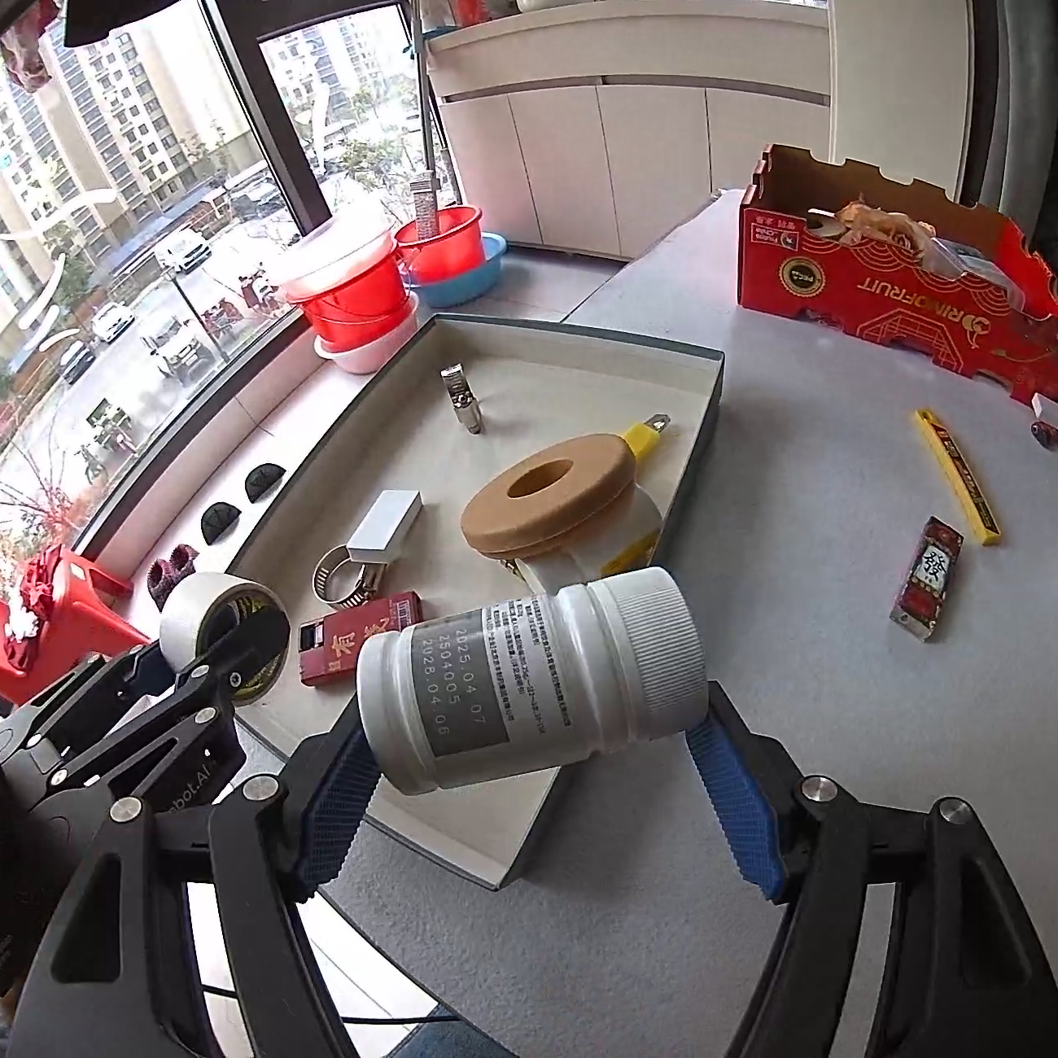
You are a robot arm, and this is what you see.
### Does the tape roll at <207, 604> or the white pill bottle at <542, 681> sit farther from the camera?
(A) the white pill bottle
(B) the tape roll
B

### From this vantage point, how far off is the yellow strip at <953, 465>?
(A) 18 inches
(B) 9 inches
B

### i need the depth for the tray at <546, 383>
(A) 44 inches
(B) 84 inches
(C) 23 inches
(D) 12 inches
D

